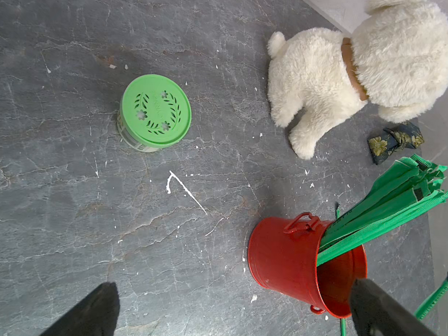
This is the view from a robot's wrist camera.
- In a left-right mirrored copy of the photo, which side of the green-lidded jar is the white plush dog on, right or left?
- Left.
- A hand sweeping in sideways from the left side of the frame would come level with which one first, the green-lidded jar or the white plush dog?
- The green-lidded jar.
